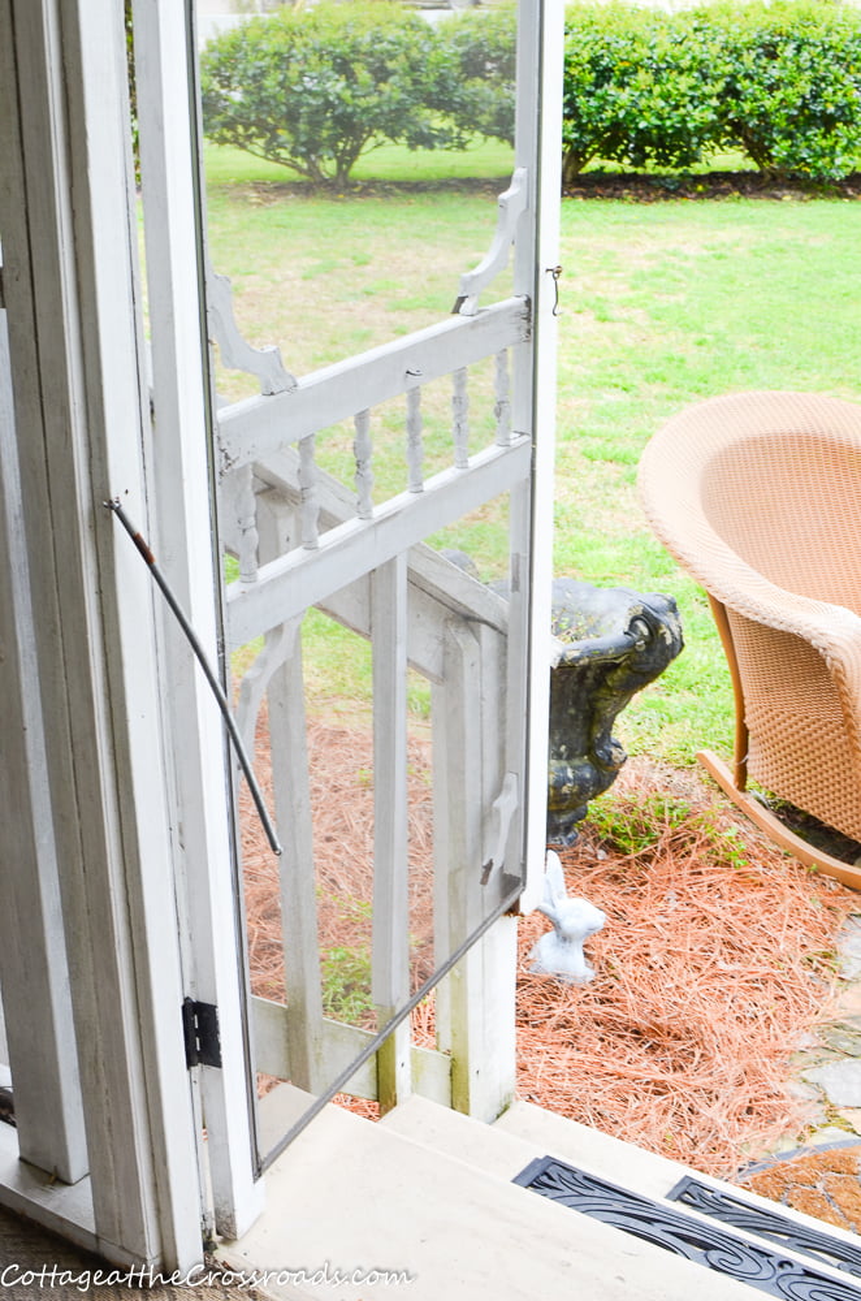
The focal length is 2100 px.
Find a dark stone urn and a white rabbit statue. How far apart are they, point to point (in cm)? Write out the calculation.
Dark stone urn: pixel (597, 687), depth ≈ 436.9 cm
White rabbit statue: pixel (565, 929), depth ≈ 405.1 cm
Difference in the image plane ≈ 46.8 cm
Depth difference = 436.9 - 405.1 = 31.8 cm
Total distance = √(difference in the image plane² + depth difference²) = √(46.8² + 31.8²) = 56.6 cm
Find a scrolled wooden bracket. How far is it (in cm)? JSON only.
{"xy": [497, 246], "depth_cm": 281.7}
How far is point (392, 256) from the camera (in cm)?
259.7
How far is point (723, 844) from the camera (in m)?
4.588
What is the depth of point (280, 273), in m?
2.430
